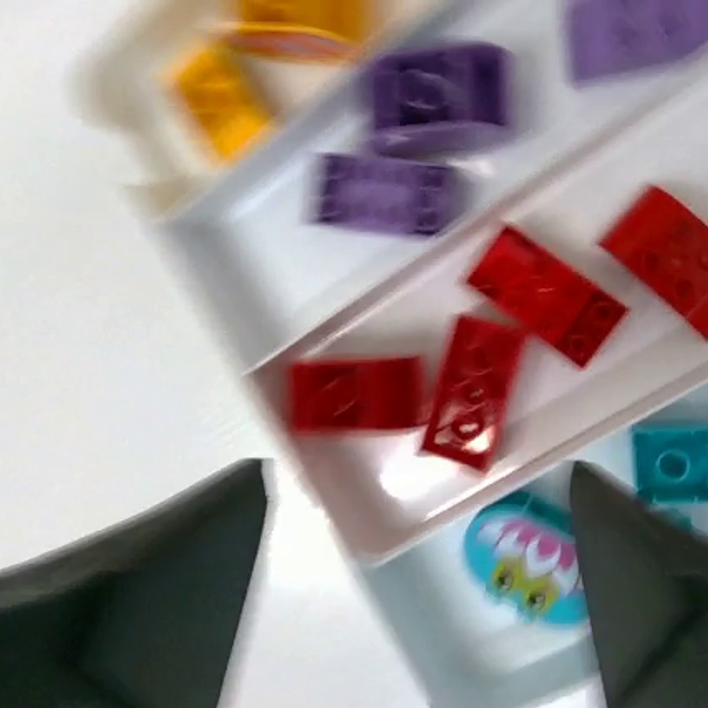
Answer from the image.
- the small red lego seen at (x=480, y=368) width, estimated: 0.03m
- the small red lego seen at (x=480, y=368) end-to-end length: 0.06m
- line length the purple curved brick seen at (x=615, y=37) to the small red lego seen at (x=480, y=368): 0.14m
